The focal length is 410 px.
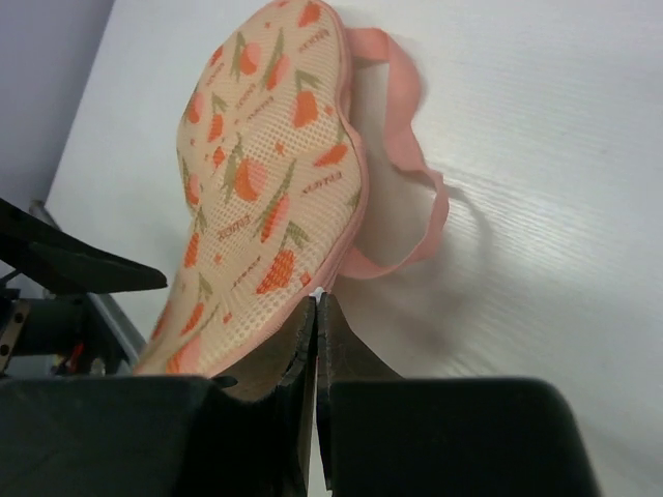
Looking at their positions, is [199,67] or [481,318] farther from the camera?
[199,67]

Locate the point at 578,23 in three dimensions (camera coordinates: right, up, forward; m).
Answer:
(0.122, 0.114, 0.202)

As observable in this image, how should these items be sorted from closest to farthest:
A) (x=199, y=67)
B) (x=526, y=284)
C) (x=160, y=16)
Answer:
(x=526, y=284), (x=199, y=67), (x=160, y=16)

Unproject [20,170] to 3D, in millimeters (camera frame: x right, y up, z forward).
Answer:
(-468, 121, 604)

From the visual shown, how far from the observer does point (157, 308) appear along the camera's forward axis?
1.292ft

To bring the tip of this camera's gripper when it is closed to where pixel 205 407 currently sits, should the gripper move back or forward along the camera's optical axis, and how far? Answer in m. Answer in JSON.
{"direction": "back", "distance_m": 0.116}

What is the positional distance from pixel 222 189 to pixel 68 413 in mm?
238

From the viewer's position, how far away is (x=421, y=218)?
24.1 cm

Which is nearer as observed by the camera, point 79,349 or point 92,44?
point 79,349

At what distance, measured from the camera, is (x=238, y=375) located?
7.8 cm

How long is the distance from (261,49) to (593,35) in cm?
19.2

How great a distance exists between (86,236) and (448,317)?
1.622 ft

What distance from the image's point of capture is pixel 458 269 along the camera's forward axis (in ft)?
0.732

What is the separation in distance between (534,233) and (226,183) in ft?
0.591

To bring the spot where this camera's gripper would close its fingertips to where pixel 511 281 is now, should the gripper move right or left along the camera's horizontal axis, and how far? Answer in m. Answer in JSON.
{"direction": "right", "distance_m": 0.095}

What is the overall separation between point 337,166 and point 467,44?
11.5 cm

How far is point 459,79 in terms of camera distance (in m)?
0.238

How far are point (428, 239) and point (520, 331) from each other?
6.7 centimetres

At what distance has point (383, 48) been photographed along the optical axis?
267mm

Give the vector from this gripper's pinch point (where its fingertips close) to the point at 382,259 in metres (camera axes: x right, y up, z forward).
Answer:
(0.035, 0.014, 0.103)

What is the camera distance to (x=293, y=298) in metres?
0.156

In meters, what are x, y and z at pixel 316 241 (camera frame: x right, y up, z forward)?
(-0.007, 0.004, 0.174)

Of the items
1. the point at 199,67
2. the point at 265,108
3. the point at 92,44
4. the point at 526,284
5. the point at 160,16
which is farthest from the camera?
the point at 92,44

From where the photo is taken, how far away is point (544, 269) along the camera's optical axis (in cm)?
19.7

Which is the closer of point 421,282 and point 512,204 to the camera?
point 512,204

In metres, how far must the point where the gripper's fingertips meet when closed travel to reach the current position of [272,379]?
0.074

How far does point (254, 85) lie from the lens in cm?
26.9
